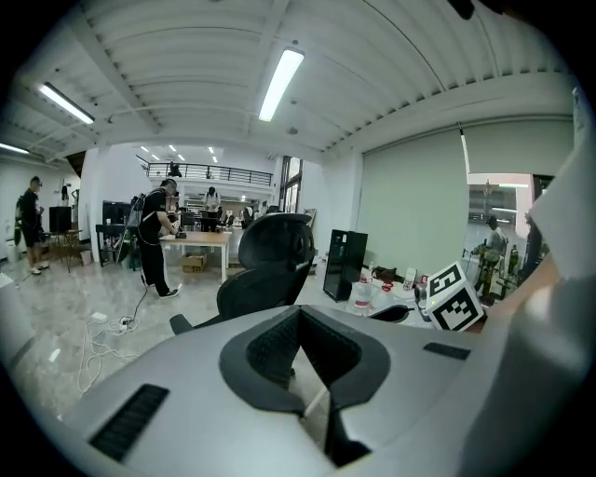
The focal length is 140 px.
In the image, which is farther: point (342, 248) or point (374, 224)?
point (374, 224)

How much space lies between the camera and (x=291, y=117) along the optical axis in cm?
206.5

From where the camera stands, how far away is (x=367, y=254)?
8.268 feet

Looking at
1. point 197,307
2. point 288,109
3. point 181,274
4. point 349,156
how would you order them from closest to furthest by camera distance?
point 197,307 < point 288,109 < point 181,274 < point 349,156

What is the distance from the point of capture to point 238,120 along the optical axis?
2107 mm

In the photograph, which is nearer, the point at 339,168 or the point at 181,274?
the point at 181,274

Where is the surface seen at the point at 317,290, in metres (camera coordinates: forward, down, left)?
(2.458, 0.942, -0.335)

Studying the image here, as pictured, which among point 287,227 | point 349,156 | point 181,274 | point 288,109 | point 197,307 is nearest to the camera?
point 287,227

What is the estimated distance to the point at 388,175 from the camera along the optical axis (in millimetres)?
2083

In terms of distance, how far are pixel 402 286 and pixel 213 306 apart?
275.6 centimetres

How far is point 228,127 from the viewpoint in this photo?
228.3cm

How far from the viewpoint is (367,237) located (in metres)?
2.10

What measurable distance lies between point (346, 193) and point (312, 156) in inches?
56.78

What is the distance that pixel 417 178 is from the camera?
1.64 metres

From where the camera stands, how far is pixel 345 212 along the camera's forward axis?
2856mm

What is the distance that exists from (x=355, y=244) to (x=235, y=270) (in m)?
2.25

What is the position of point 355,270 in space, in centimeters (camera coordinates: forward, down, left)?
(210.7, 51.0, -89.4)

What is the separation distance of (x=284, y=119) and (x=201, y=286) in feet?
10.70

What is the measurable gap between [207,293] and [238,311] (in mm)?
2015

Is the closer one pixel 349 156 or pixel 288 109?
pixel 288 109

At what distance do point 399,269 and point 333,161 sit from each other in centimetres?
276.0

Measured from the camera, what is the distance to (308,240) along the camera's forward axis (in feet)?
1.57

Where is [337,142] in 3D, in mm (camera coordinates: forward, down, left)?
(2759, -2181, -878)
